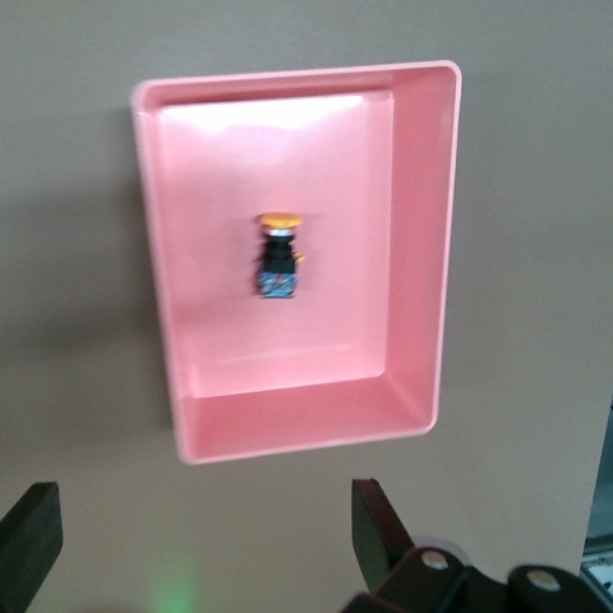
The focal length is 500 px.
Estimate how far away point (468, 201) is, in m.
0.498
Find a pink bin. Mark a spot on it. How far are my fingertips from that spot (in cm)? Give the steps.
Where the fingertips would meet: pixel (206, 488), depth ≈ 16.4 cm
Pink bin: pixel (345, 147), depth ≈ 46.7 cm
Ahead = object depth − fingertip depth = 46.7 − 16.4 = 30.3 cm
Right of the fingertips ≈ 11.1 cm
Down from the fingertips ≈ -21.2 cm
Total distance = √(ahead² + right² + down²) = √(30.3² + 11.1² + (-21.2)²) = 38.6 cm
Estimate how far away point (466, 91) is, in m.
0.461
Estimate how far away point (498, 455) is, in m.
0.616
